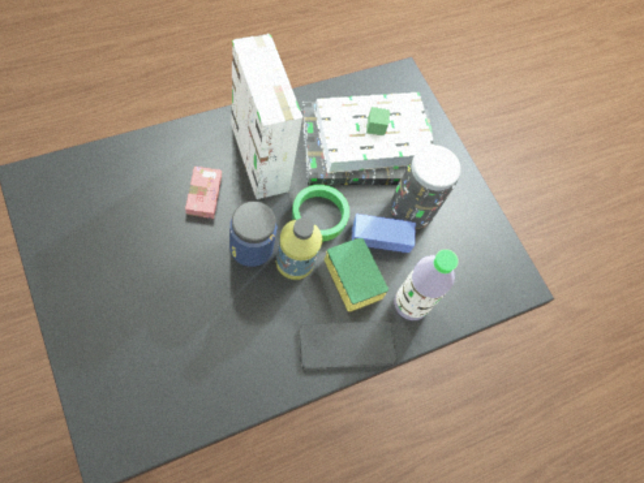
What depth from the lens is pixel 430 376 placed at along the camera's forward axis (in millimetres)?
1739

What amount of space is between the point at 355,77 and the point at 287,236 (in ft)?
1.387

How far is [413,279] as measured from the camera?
2.976ft

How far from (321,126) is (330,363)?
0.408 m

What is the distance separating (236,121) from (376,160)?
0.243 meters

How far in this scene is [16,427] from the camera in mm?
1540

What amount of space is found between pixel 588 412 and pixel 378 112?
1.185 m

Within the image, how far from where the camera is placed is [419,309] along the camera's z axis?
0.954m

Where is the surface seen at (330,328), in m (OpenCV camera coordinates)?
(0.013, 0.135, 0.970)

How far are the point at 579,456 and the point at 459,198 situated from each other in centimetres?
99.5

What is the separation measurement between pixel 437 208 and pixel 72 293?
1.904ft

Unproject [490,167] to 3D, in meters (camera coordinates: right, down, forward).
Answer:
(0.553, -0.243, 2.065)

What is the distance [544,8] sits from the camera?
7.909 ft

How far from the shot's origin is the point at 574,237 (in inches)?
78.56

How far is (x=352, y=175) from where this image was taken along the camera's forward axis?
1075mm

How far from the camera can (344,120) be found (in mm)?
1077

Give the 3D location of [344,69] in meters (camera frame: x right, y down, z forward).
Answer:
(0.078, -0.587, 2.152)

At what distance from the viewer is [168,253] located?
994 millimetres
